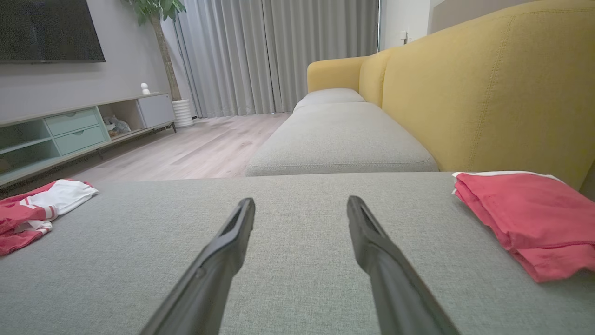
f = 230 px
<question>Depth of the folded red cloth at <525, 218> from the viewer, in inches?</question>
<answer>9.0 inches</answer>
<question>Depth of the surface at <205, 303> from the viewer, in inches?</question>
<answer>2.4 inches</answer>
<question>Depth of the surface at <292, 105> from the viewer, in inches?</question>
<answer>141.5 inches</answer>
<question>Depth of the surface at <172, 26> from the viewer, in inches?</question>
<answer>129.5 inches</answer>
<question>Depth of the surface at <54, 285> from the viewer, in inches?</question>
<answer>9.7 inches</answer>
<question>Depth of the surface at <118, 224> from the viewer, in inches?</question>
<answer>13.7 inches</answer>
